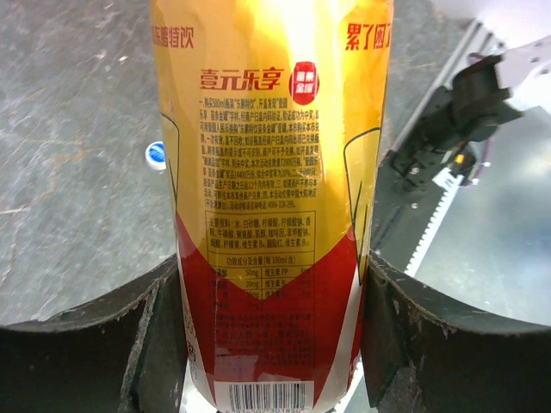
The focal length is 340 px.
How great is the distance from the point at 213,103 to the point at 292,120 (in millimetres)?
18

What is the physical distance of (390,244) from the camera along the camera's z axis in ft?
1.558

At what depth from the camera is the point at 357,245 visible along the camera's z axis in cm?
9.8

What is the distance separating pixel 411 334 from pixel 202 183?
0.212 ft

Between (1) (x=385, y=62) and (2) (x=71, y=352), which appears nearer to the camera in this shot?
(2) (x=71, y=352)

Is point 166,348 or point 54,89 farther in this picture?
point 54,89

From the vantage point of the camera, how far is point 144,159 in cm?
39.8

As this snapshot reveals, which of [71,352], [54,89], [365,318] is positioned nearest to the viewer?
[71,352]

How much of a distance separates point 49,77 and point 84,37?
0.068 m

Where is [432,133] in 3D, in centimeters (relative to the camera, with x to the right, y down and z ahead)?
(23.0, -11.1, 50.7)

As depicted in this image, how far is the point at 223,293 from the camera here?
0.307ft

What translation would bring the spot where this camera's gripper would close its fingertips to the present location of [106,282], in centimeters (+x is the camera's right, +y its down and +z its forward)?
(-18.3, 6.0, 20.7)

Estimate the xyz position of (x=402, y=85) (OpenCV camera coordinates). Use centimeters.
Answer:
(20.3, -20.3, 55.8)

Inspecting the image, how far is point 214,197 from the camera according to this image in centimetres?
8.5

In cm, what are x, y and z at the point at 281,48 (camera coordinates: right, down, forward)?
(0.0, -3.4, 7.2)

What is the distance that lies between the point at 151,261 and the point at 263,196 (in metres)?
0.329

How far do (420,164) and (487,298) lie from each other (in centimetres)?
22.8

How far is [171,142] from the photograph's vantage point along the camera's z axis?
0.088 meters

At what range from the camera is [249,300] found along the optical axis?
0.308 ft

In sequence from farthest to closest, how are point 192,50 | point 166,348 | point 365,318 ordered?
point 365,318
point 166,348
point 192,50

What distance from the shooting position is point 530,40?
2.100ft

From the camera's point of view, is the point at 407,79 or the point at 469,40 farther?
the point at 469,40

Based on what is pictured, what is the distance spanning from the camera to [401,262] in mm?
473

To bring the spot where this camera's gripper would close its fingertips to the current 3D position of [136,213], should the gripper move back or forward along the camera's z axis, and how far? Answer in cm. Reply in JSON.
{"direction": "forward", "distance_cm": 23.2}

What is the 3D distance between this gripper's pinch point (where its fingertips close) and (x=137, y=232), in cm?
27.8

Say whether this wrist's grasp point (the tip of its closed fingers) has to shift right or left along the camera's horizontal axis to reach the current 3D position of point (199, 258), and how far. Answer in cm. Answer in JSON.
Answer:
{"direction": "left", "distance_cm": 2.0}

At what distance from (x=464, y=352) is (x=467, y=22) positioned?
782 millimetres
